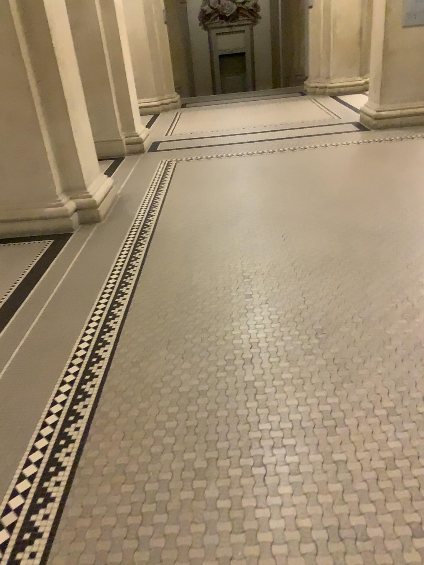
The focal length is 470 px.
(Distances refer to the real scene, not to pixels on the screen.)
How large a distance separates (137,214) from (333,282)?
6.57 ft

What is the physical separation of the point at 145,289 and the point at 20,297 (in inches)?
30.9

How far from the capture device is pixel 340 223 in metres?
3.45

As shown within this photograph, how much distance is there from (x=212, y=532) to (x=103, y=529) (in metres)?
0.34

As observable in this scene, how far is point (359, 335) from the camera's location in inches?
86.1

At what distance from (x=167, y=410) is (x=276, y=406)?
43 cm

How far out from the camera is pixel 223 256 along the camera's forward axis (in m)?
3.11

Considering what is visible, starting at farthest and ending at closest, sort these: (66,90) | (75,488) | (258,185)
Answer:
(258,185), (66,90), (75,488)

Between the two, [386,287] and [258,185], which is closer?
[386,287]

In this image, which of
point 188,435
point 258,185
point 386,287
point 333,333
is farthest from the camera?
point 258,185

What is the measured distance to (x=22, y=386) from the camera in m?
2.10

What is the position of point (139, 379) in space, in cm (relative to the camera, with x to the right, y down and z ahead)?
(-32, 46, 207)

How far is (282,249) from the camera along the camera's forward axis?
312 centimetres

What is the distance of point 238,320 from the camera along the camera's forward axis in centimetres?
240

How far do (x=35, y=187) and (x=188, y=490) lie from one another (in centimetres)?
296

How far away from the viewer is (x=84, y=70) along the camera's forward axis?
4457 mm

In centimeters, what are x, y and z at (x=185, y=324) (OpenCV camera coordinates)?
(-13, 25, 242)

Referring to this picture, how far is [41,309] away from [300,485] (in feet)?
5.95

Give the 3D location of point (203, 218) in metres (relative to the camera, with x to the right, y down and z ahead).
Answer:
(-0.06, -0.47, 3.78)

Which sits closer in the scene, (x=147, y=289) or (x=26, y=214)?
(x=147, y=289)

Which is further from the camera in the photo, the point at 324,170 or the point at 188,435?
the point at 324,170

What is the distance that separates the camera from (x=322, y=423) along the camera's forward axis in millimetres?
1732

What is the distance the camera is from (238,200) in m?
4.11
